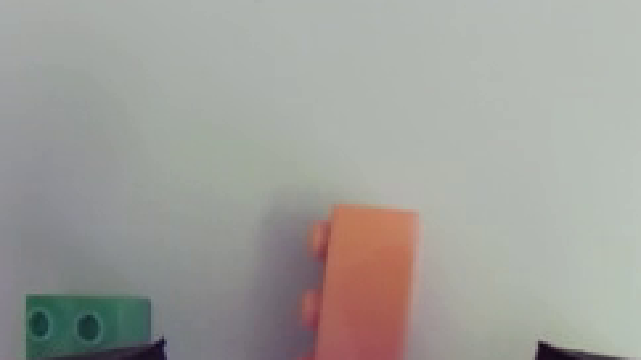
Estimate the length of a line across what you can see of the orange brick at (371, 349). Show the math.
Actual span ≈ 1.9 cm
Edges: (315, 343), (402, 353)
Span in the image = √((402 − 315)² + (353 − 343)²) = 88 px
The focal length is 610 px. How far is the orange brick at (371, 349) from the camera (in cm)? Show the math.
Distance from the camera = focal length × actual span / span in the image = 610 × 1.9 / 88 = 13.2 cm
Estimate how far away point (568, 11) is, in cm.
16.4
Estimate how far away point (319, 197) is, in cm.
16.2
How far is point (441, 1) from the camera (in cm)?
16.8
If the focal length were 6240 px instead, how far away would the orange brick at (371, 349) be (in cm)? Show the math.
Distance from the camera = focal length × actual span / span in the image = 6240 × 1.9 / 88 = 134.7 cm
